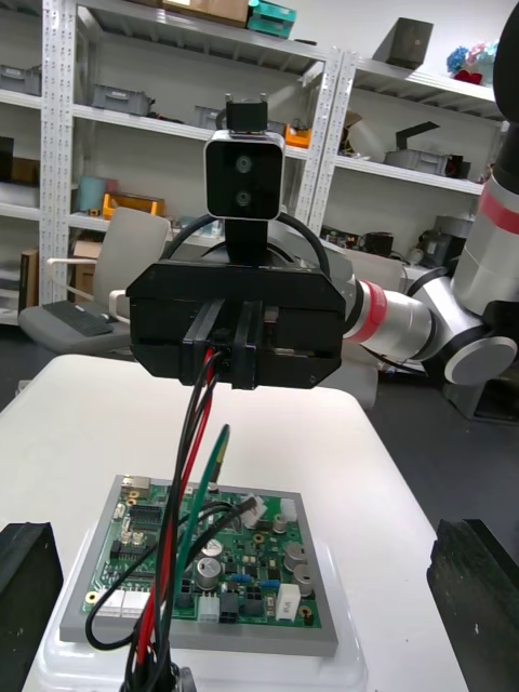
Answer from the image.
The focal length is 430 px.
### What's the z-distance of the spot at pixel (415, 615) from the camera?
Approximately 50 centimeters.

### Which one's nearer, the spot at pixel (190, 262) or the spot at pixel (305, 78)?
Looks like the spot at pixel (190, 262).

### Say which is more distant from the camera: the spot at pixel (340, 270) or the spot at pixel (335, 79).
The spot at pixel (335, 79), it's more distant.

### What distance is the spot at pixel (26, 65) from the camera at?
230 centimeters.

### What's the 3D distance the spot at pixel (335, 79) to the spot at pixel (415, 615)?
I get 238 centimeters.

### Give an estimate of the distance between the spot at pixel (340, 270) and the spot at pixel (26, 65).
About 276 centimeters apart.

